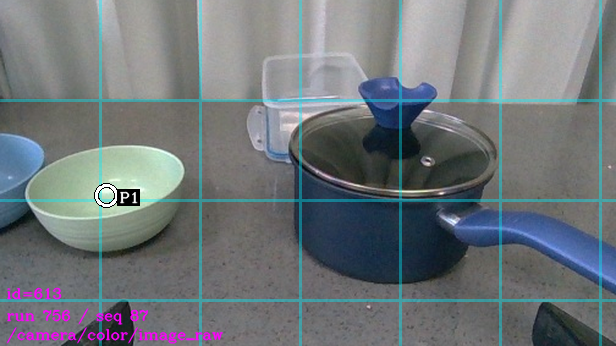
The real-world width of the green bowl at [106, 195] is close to 126 millimetres.
